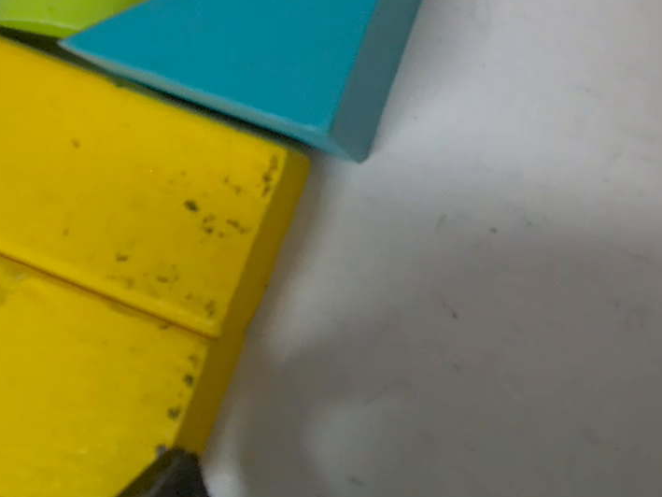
Estimate the distance from the camera to pixel (410, 195). Reply in plain English.
=> I'd say 4.5 inches.
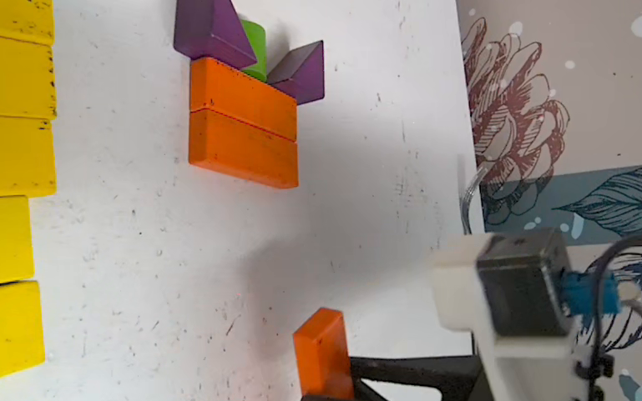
Estimate the distance from the camera to pixel (111, 398). Reply in plain English.
=> I'd say 9.9 inches.
